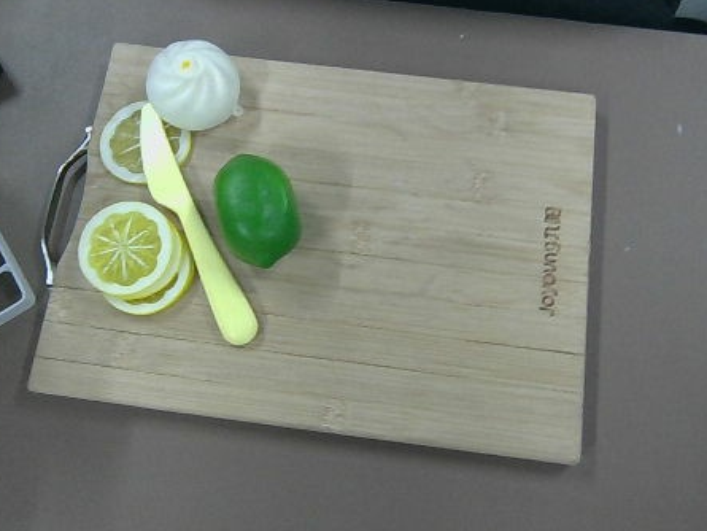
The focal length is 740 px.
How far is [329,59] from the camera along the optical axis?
0.52m

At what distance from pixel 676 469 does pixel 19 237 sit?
44.0 centimetres

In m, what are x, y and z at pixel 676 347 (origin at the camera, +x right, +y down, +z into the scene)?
(0.200, 0.051, 0.452)

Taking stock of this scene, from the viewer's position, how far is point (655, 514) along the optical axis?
0.43 metres

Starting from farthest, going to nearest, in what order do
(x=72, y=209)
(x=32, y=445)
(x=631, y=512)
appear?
(x=72, y=209), (x=32, y=445), (x=631, y=512)

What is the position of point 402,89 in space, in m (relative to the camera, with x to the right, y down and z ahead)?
(0.034, -0.119, 0.498)

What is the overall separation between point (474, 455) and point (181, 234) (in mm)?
227

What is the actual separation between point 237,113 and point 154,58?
77mm

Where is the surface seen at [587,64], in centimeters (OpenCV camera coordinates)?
(16.3, -14.0, 50.6)

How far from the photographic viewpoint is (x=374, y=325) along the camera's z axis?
45.7cm

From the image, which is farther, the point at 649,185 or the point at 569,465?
the point at 649,185

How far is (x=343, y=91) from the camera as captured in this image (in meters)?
0.50

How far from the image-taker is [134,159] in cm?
48.8

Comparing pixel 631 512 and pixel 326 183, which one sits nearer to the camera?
pixel 631 512

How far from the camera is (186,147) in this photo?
19.29 inches

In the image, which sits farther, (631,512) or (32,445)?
(32,445)

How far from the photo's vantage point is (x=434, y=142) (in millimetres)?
487

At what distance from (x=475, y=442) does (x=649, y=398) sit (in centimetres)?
11.1

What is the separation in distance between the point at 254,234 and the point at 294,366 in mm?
84

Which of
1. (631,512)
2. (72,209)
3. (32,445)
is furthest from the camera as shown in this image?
(72,209)

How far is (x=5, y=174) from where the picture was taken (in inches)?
20.13

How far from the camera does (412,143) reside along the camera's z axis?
19.20 inches
